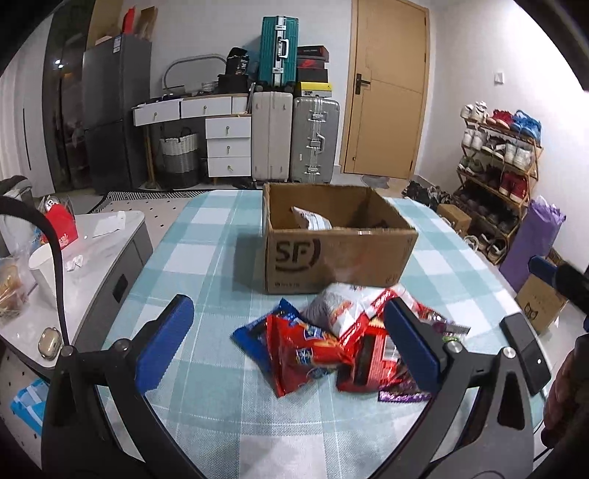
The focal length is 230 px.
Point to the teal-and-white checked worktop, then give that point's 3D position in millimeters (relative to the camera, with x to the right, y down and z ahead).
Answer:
(206, 258), at (-176, 39, 432)

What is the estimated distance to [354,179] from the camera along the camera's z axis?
2497 millimetres

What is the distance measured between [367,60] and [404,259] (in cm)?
281.0

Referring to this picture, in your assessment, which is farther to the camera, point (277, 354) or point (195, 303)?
point (195, 303)

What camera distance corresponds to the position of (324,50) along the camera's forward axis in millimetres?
1590

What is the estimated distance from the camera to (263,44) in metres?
1.398

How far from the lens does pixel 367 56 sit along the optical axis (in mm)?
1976

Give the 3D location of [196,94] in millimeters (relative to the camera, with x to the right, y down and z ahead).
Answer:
(-922, -1373, 1692)

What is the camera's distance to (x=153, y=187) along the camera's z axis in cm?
203.1

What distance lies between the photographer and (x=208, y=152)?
1.894 m

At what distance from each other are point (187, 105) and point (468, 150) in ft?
8.535

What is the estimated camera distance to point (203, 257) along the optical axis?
17.15 inches

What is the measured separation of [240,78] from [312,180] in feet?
3.777

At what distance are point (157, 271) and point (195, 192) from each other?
1.773 metres

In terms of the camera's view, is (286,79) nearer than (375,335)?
No

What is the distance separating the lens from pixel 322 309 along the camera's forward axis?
0.286 m

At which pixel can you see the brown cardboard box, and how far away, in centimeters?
(339, 240), 32.2 centimeters

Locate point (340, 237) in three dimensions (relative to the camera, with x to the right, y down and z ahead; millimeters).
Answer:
(65, -2, 319)
